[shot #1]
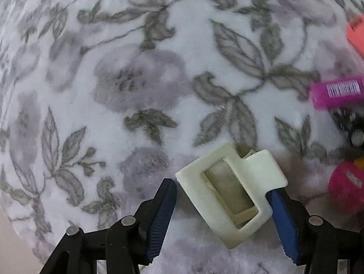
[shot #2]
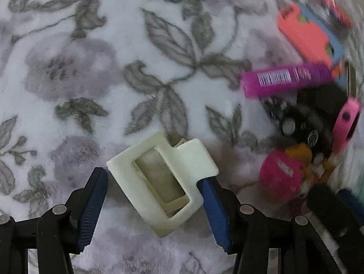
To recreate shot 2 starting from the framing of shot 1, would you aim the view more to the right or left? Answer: right
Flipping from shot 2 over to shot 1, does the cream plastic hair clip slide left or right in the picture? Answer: right
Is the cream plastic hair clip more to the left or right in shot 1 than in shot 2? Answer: right
